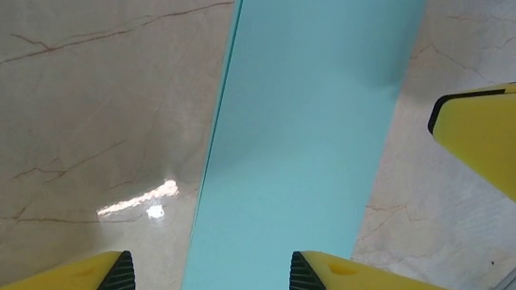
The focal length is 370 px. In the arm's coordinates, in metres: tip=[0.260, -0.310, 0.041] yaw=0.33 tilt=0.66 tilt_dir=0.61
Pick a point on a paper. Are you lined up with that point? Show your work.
Paper: at (318, 91)
Spot straight below the gripper: (164, 230)
Error right in the picture ≈ 0.064 m
Error up in the picture ≈ 0.035 m
Picture right, in the arm's axes = (cos(yaw), sin(yaw)) = (cos(0.33), sin(0.33)) = (0.946, 0.324)
Picture up, in the arm's axes = (-sin(yaw), cos(yaw)) = (-0.324, 0.946)
Move = error right · picture right + error up · picture up = 0.064 · (0.946, 0.324) + 0.035 · (-0.324, 0.946) = (0.049, 0.054) m
New position = tip + move = (0.260, -0.310) + (0.049, 0.054) = (0.309, -0.256) m
Length of the move = √(0.049² + 0.054²) = 0.073 m
Lined up (within 0.02 m)? 0.073 ≥ 0.02, so no
